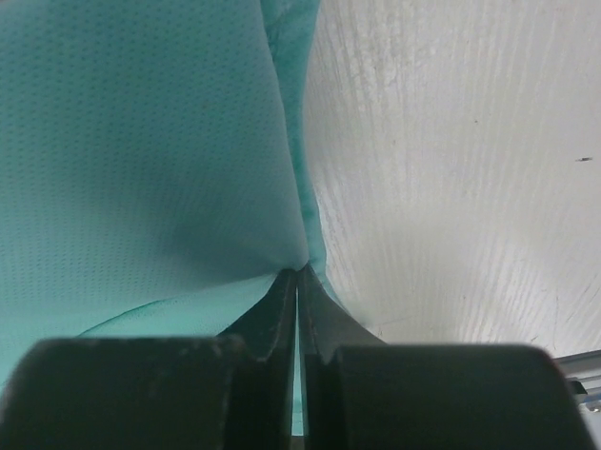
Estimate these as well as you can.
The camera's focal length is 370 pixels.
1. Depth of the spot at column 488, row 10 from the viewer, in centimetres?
9
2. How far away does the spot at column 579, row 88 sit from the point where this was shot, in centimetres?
11
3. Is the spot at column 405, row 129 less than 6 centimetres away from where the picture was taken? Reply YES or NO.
NO.
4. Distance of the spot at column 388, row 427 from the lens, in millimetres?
29
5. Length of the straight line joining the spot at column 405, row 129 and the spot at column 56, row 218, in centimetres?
11
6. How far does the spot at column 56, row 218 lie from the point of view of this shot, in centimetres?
12
